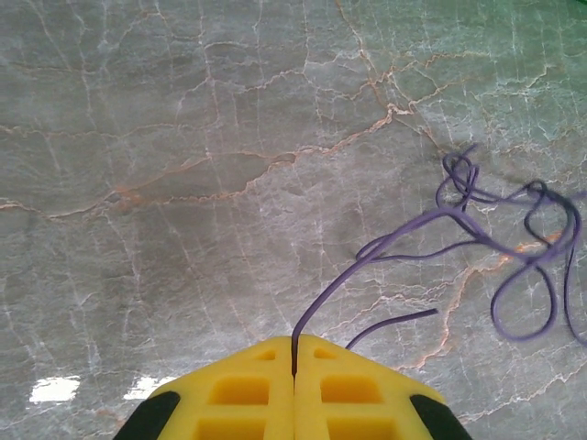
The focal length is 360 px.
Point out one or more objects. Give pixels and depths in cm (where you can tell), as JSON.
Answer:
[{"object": "worktop", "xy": [183, 137], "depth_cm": 14.3}, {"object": "purple cable", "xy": [440, 214]}]

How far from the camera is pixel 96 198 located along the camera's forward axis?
13.4 cm

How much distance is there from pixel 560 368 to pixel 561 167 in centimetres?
11.8

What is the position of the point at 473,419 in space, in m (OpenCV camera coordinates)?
(0.100, 0.107, 0.193)

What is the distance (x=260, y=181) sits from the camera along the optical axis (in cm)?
15.3

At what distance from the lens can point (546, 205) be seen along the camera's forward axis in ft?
0.670

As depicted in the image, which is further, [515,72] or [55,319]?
[515,72]

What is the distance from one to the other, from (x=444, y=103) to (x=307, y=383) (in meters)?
0.163

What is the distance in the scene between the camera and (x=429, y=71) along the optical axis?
6.98 inches

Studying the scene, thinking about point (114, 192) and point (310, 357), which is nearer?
point (310, 357)

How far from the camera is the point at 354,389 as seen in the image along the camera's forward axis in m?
0.072

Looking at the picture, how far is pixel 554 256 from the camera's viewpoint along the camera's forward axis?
207mm

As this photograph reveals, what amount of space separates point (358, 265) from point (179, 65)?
0.114m

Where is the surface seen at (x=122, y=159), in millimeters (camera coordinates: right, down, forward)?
(-63, -23, 136)

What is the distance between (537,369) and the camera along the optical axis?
0.676 ft

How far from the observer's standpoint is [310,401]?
2.44 inches

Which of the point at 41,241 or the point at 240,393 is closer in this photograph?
the point at 240,393

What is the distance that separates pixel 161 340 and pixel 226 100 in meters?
0.100
